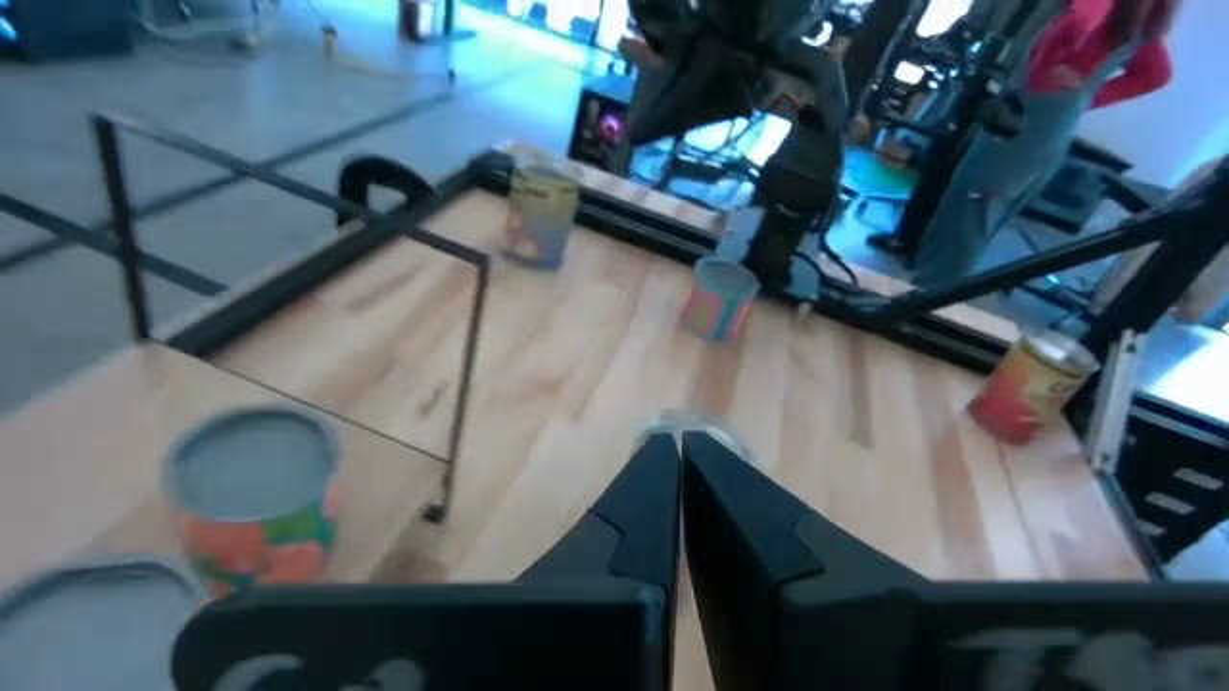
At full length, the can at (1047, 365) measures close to 11.2 cm.
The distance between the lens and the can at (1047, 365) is 56.5 cm.
